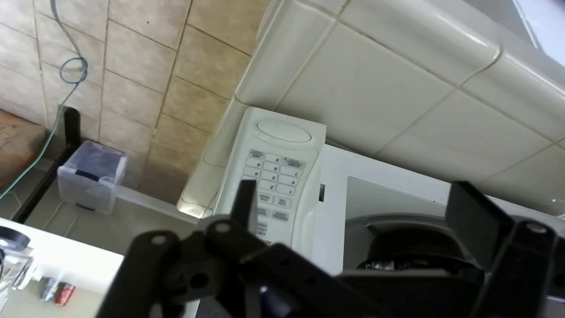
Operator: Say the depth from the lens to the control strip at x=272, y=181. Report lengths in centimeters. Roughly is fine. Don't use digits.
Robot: thirty-seven centimetres
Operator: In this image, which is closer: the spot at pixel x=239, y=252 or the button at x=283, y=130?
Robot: the spot at pixel x=239, y=252
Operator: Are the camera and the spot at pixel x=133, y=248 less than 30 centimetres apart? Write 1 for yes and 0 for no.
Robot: 1
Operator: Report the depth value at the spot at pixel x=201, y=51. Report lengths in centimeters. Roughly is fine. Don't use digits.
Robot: one hundred fifty-seven centimetres
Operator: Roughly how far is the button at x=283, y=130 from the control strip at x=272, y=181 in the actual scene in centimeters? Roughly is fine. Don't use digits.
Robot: seven centimetres
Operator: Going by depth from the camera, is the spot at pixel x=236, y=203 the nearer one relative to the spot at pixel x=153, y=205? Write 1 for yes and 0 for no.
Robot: 1
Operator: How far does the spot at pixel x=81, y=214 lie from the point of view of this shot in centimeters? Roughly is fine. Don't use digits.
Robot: two hundred forty-eight centimetres
